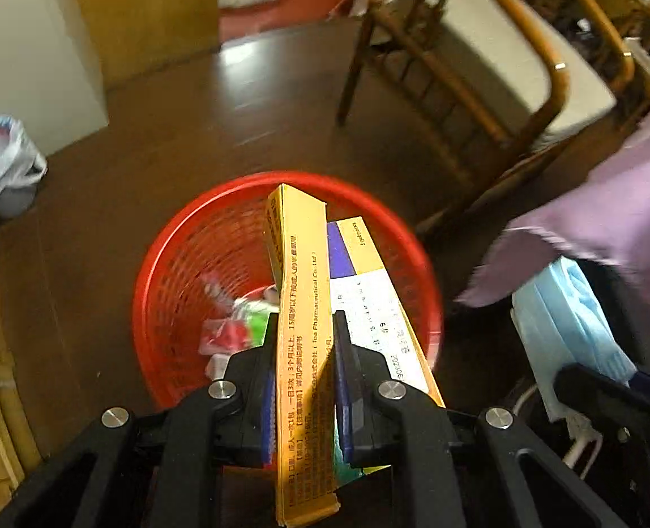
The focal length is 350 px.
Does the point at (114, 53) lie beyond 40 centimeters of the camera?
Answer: yes
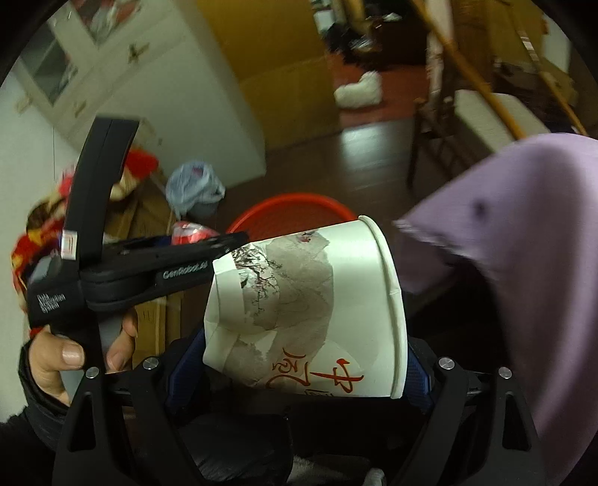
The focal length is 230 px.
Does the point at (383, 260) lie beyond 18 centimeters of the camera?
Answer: no
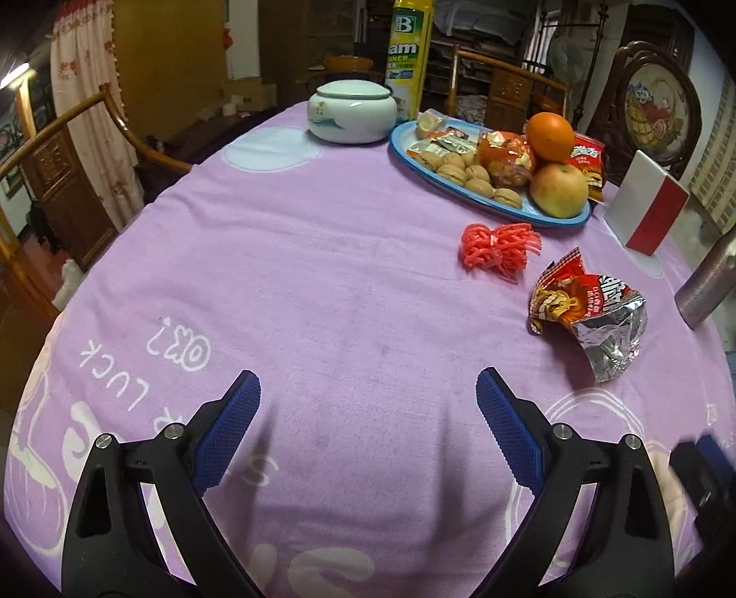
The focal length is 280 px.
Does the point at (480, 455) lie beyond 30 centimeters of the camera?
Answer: no
